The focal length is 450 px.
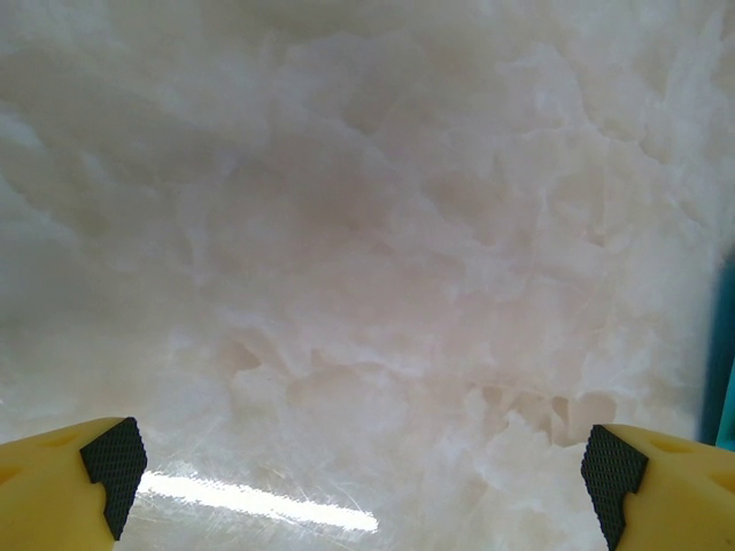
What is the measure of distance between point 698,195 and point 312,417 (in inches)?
7.69

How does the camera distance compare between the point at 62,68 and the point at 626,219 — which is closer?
the point at 62,68

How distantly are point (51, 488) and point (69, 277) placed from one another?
6.3 centimetres

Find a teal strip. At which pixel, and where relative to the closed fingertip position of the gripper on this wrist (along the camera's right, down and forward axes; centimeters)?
(726, 357), offset (18.4, 0.5, 13.2)

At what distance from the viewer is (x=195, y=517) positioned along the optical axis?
135 mm

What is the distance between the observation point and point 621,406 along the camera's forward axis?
20.1 centimetres

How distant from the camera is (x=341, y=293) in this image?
0.471 ft

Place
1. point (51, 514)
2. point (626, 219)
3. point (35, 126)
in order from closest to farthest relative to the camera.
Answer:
point (51, 514) → point (35, 126) → point (626, 219)

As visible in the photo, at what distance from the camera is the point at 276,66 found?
0.127 meters

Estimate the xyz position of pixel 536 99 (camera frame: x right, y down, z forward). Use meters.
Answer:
(0.064, -0.065, 0.162)

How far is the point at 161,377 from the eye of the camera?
0.415 feet

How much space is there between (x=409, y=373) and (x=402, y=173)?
6.8 centimetres

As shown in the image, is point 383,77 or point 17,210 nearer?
point 17,210

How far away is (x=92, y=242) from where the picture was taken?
4.56 inches

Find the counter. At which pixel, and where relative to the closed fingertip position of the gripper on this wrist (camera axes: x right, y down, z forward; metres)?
(368, 229), offset (0.002, -0.050, 0.050)

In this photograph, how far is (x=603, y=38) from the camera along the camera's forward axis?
169mm

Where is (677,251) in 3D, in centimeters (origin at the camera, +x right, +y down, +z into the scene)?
(14.2, -1.2, 20.1)

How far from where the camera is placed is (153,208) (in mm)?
120

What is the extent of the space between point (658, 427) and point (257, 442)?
19.0cm
